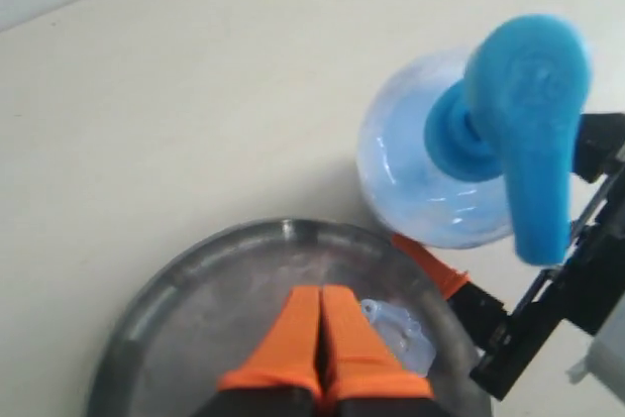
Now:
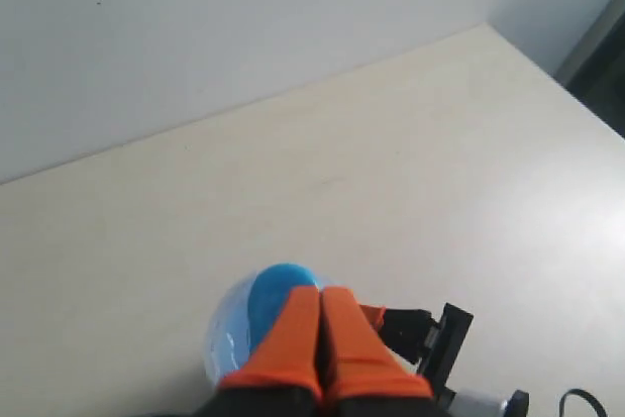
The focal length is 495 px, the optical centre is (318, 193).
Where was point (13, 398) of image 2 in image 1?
[161, 195]
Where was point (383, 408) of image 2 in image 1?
on the gripper
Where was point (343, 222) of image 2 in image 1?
hidden
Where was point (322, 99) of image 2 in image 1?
out of view
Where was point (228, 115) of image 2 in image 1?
out of view
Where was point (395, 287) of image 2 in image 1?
hidden
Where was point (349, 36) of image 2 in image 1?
out of view
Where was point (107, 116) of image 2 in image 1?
out of view
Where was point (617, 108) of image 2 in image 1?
out of view
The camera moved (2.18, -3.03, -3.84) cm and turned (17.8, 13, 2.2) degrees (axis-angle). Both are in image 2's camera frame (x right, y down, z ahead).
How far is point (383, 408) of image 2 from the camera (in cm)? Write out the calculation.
Match in image 1: it moves with the camera, so can't triangulate
Estimated depth ≈ 7.0 cm
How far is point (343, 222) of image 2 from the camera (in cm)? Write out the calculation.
Match in image 1: hidden, so can't triangulate
Estimated depth ≈ 53.6 cm
